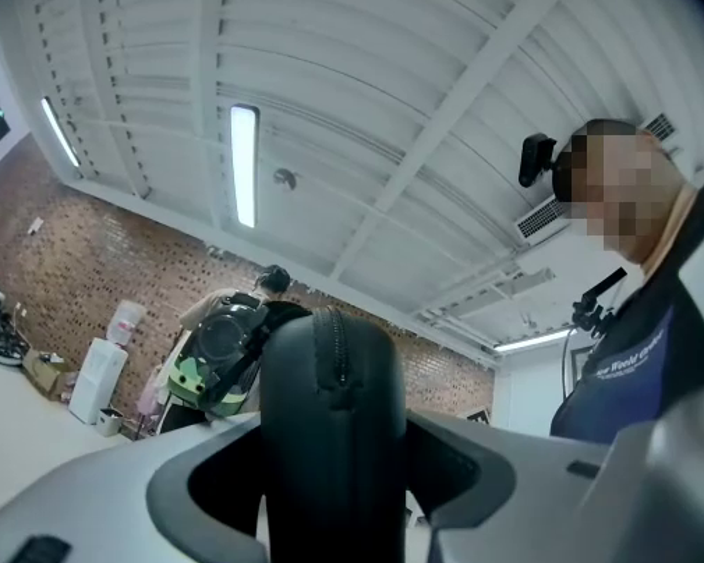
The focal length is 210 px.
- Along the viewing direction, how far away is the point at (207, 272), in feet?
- Approximately 7.4 feet
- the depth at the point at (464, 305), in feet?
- Approximately 9.1 feet
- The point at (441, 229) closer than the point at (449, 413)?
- Yes
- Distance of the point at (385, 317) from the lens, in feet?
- Approximately 9.7 feet
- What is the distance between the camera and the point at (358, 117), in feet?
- Approximately 4.5 feet
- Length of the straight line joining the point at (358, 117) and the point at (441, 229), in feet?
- Approximately 4.0 feet
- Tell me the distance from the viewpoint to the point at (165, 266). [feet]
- Approximately 6.7 feet
